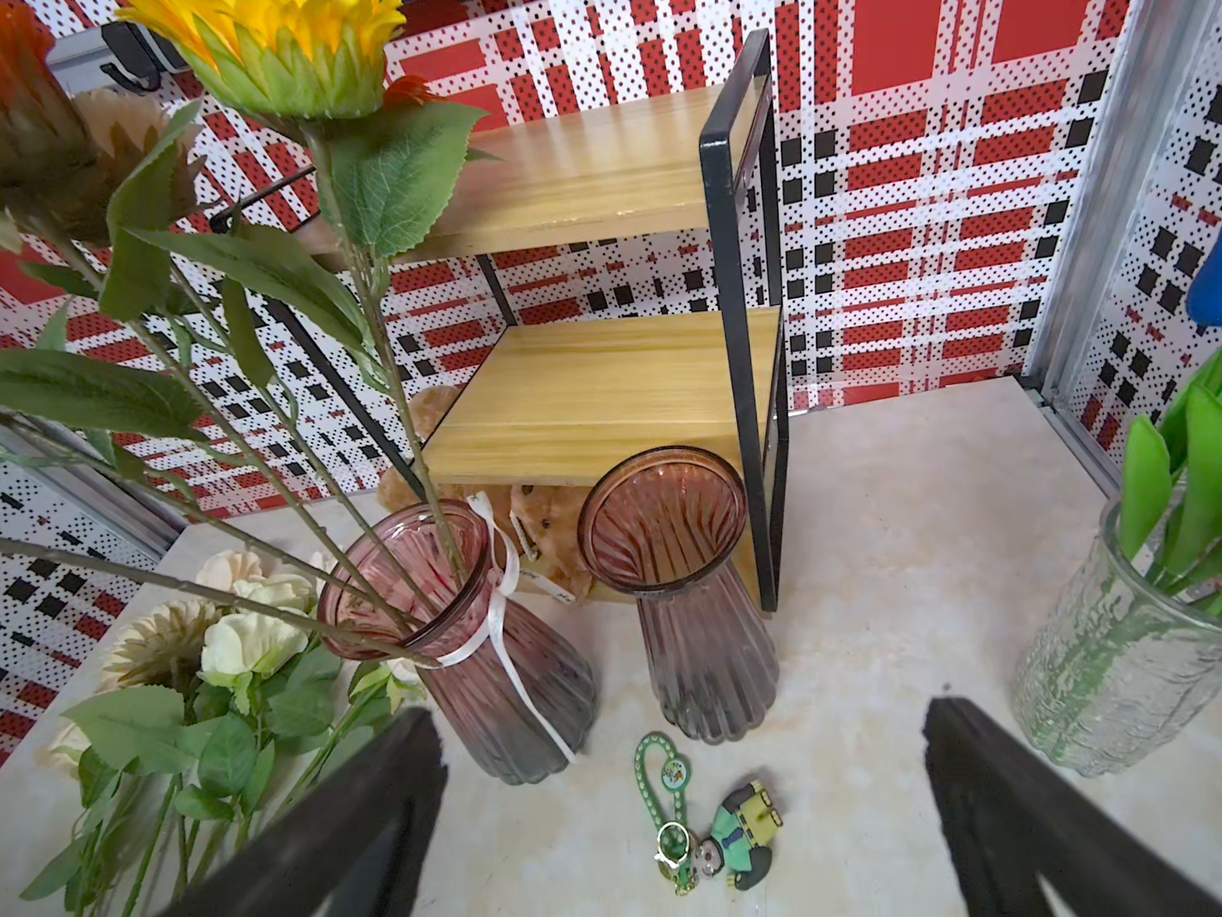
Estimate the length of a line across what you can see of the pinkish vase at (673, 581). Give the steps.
Physical size ≈ 21.5 cm
Endpoints: (648, 451), (705, 742)
Size in the image = √((705 - 648)² + (742 - 451)²) = 297 px
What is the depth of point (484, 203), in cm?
28.4
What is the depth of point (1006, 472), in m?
0.520
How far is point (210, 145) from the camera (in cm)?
44.4
